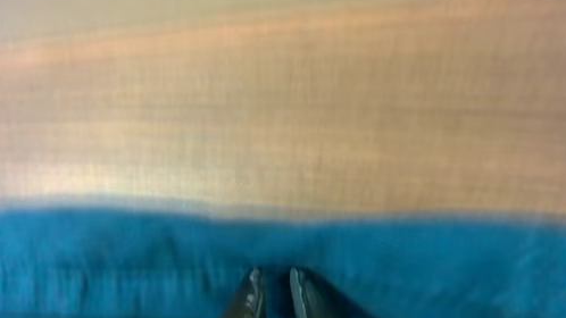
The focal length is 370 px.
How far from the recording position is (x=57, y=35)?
0.332 meters

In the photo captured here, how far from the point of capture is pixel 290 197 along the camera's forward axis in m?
0.166

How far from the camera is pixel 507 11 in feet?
0.636

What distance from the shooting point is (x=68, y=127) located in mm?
244

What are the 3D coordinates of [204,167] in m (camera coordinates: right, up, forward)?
(-0.041, -0.004, 0.191)

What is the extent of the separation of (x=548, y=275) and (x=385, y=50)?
0.132 m

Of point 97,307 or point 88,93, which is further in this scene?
point 88,93

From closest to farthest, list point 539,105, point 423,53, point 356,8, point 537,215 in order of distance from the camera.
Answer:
point 537,215
point 539,105
point 423,53
point 356,8

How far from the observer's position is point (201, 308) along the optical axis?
15.6cm

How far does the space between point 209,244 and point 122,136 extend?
0.328 feet

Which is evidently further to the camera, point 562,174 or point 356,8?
point 356,8

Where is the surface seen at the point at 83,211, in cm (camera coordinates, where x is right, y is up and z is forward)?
(-10.6, -2.8, 19.7)

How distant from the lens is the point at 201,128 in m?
0.208

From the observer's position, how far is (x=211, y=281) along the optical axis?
0.160 m

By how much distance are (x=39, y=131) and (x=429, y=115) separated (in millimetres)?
249

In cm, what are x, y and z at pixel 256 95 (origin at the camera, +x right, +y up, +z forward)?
(-1.5, 3.6, 21.1)

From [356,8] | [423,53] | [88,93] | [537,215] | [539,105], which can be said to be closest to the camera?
[537,215]

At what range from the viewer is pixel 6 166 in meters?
0.239

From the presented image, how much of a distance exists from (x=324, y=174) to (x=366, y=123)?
0.112 feet

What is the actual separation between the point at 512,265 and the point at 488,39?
11.9 centimetres

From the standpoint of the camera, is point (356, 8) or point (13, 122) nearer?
point (356, 8)

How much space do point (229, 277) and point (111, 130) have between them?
0.426ft

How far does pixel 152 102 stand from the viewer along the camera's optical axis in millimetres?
234
